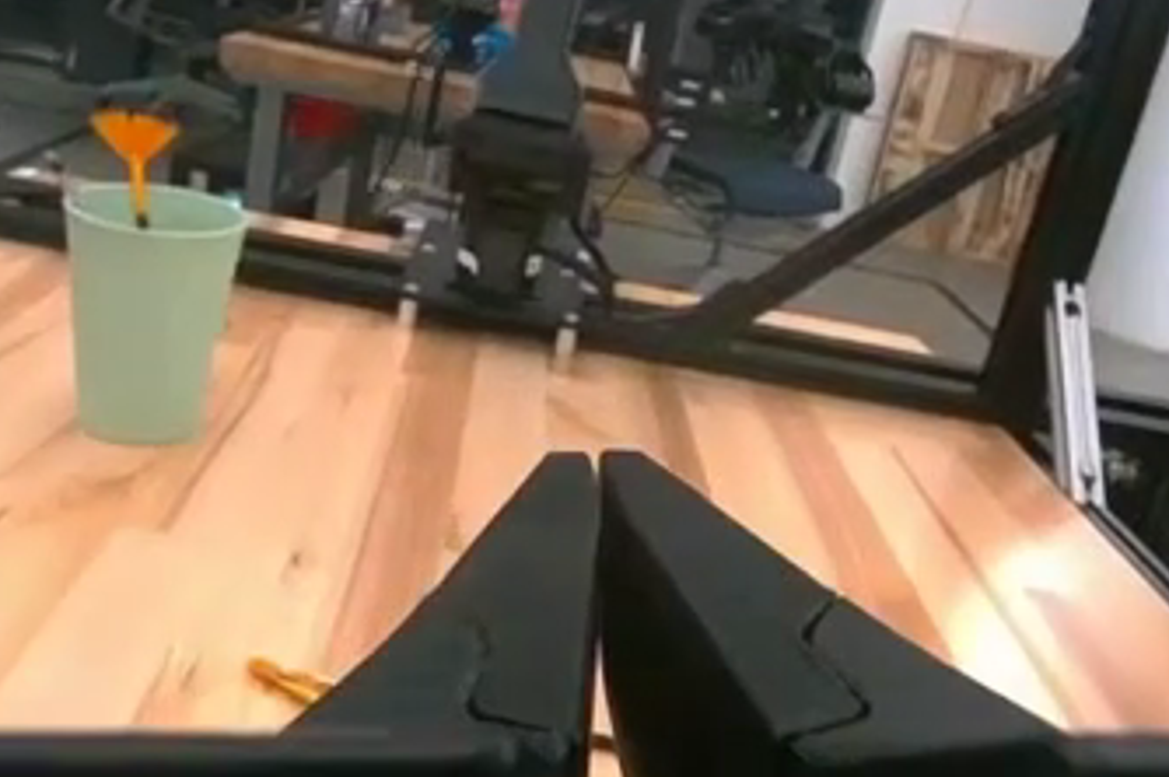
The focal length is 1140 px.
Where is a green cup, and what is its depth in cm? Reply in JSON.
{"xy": [155, 274], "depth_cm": 49.0}
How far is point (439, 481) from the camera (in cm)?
54.4
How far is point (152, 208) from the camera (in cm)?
54.5
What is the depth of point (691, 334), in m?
0.765
